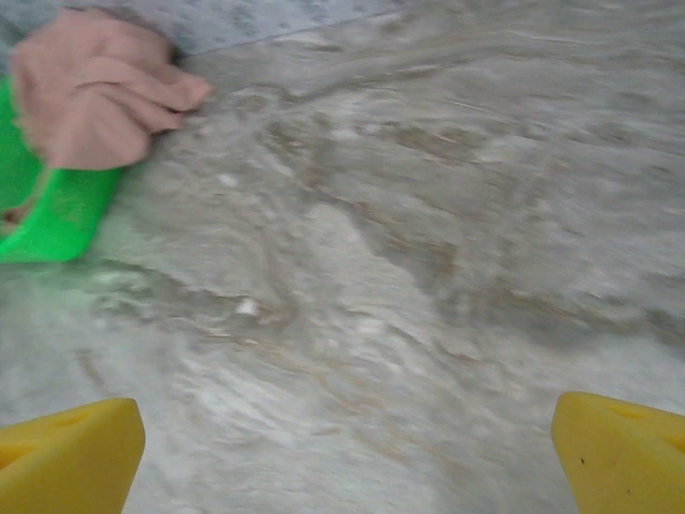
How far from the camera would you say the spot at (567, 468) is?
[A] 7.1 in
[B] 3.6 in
B
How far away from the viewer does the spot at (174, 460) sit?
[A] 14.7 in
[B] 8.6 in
A
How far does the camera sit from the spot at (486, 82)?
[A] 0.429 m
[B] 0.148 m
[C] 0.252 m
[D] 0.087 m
A
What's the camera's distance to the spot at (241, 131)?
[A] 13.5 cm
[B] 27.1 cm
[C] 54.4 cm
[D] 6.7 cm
C
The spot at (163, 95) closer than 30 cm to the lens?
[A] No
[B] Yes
A
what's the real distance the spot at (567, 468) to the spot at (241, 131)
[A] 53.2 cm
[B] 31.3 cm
A
